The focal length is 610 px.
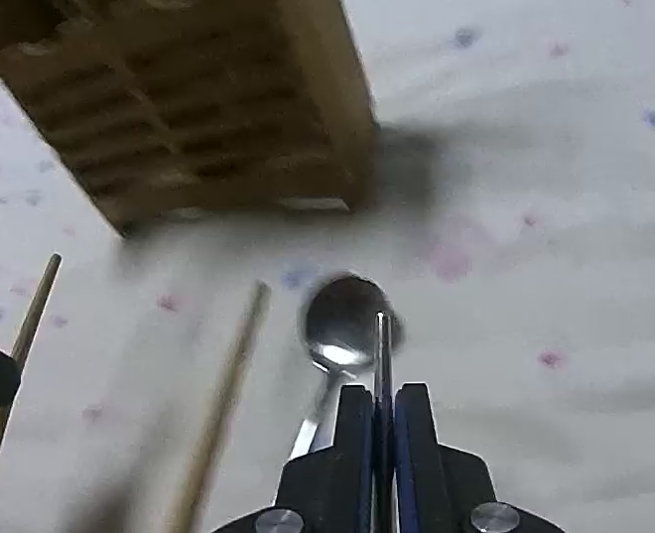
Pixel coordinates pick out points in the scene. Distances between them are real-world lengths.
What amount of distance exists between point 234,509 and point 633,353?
0.459 ft

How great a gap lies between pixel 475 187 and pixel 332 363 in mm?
97

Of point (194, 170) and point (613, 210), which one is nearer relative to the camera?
point (613, 210)

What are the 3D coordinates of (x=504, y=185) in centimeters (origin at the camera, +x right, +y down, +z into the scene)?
(7.3, -3.3, 24.4)

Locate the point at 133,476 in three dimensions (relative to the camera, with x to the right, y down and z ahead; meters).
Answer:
(-0.074, 0.079, 0.215)

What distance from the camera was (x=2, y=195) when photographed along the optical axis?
41.1 centimetres

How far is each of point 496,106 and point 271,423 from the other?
7.07 inches

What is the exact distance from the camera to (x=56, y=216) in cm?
35.7

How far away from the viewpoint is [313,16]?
0.754 feet

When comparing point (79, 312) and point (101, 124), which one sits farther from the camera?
point (79, 312)

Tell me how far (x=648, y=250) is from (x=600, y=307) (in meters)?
0.03

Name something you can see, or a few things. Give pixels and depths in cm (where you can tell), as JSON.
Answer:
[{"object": "thin metal chopstick", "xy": [385, 348]}, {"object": "holder", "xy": [204, 61], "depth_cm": 22.4}]

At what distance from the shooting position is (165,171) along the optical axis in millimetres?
279

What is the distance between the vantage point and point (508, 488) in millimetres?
166

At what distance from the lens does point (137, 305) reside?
0.28 m

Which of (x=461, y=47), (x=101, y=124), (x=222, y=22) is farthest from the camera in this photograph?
(x=461, y=47)

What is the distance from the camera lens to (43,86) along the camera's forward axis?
0.815 feet

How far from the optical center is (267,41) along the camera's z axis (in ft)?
0.70
